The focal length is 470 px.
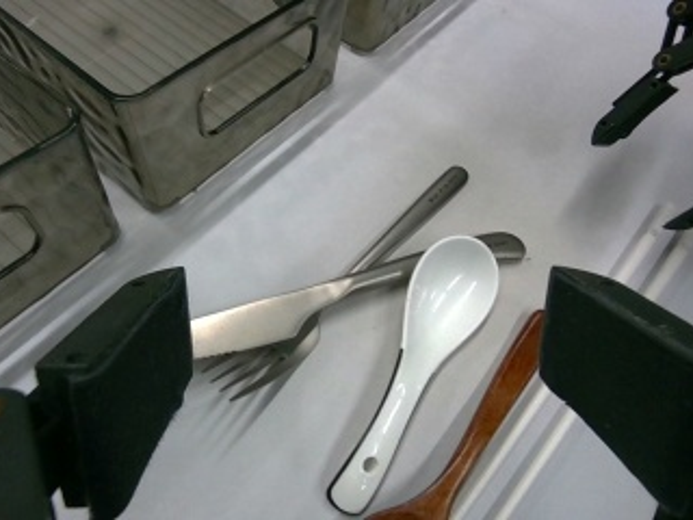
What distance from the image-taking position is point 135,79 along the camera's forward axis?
0.28 meters

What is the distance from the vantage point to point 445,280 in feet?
0.75

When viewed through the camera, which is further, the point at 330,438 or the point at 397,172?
the point at 397,172

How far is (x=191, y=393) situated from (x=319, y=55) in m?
0.19

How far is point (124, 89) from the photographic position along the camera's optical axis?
272 millimetres

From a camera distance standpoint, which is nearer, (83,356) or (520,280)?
(83,356)

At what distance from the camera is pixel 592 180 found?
30.1 centimetres

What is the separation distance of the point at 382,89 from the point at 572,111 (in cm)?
13.6

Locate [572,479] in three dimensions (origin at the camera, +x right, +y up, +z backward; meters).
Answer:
(0.098, -0.096, -0.207)

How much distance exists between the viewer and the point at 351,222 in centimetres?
25.5

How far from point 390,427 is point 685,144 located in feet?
0.99

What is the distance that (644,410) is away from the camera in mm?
74

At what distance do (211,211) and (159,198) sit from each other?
0.03 meters

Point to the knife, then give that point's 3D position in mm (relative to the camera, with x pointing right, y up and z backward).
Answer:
[282, 315], at (-28, -24, -207)

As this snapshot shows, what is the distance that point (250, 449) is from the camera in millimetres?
192

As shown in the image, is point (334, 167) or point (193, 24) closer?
point (334, 167)

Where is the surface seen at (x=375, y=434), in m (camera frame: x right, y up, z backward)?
(0.012, -0.070, -0.190)

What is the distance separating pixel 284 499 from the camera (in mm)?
185
